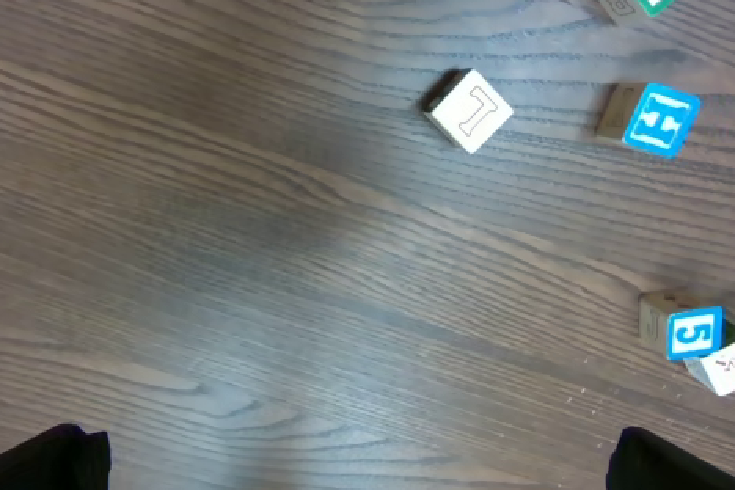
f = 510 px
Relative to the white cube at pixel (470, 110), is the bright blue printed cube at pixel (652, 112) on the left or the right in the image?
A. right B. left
A

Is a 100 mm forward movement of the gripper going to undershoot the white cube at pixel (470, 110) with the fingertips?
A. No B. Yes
B

